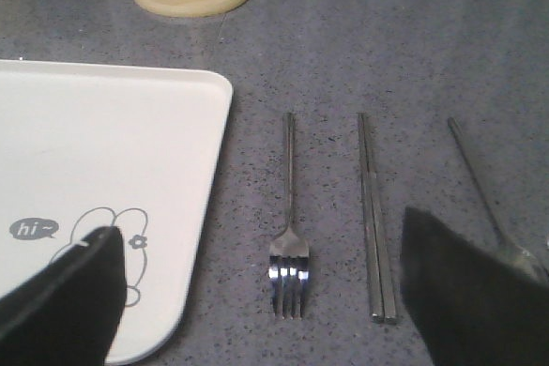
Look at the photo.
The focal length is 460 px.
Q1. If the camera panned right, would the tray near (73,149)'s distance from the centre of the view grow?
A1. yes

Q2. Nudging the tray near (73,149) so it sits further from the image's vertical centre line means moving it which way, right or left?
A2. left

